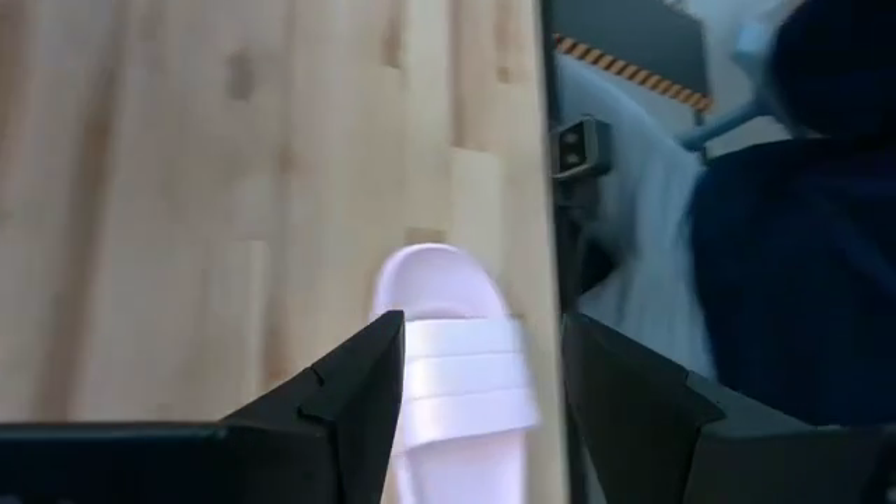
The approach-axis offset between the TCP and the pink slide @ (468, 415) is 13 cm.
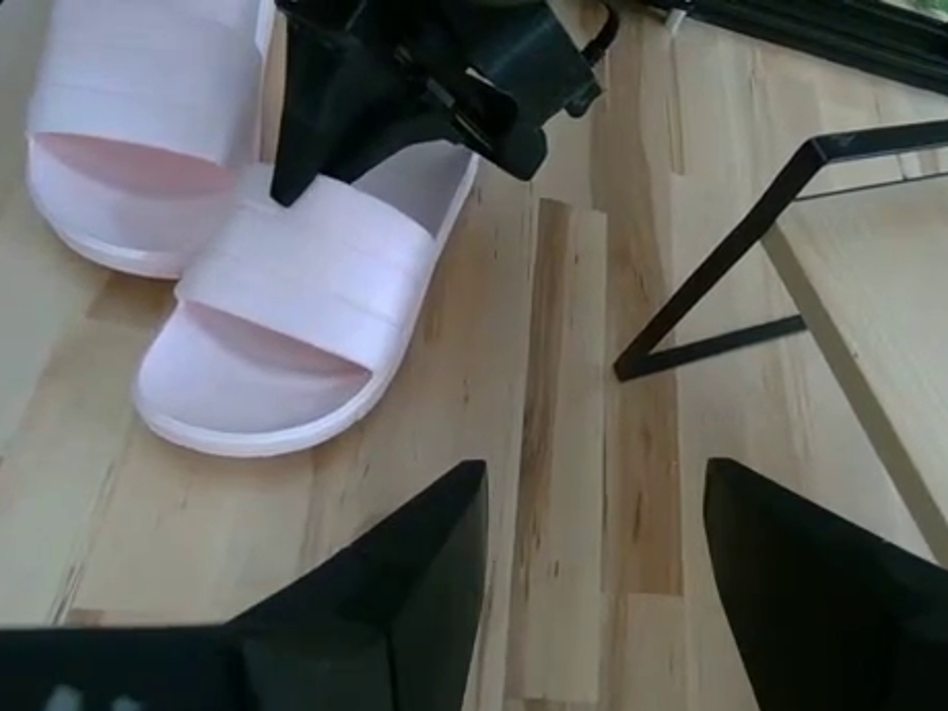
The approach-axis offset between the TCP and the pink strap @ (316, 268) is 19 cm.
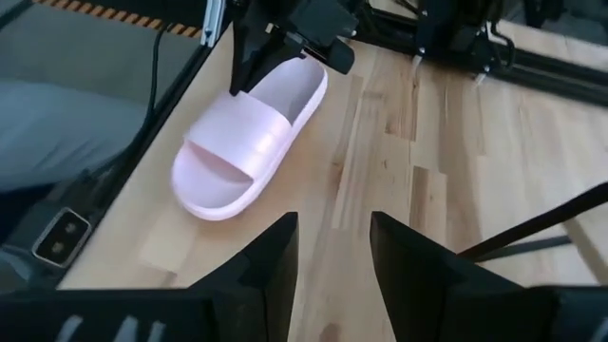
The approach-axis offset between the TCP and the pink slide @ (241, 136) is 19 cm.
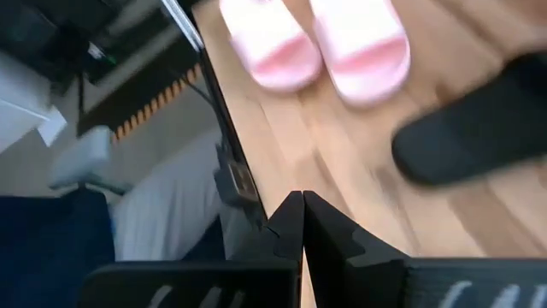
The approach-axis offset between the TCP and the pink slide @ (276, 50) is 31 cm.
